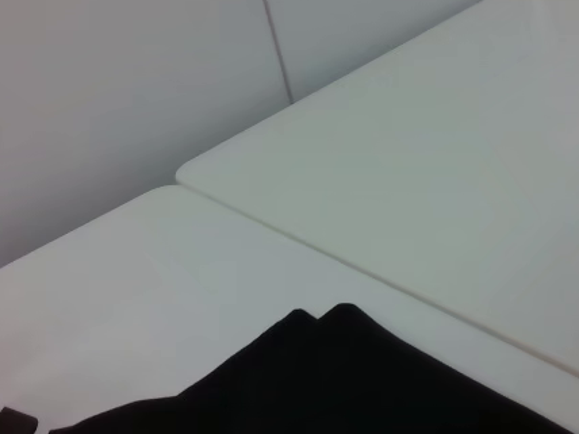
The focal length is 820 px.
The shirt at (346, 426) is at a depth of 0.456 meters.
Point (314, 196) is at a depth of 0.697 meters.
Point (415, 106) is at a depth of 0.800 meters.
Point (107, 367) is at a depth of 0.565 meters.
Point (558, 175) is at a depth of 0.628 meters.
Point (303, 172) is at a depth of 0.742 meters.
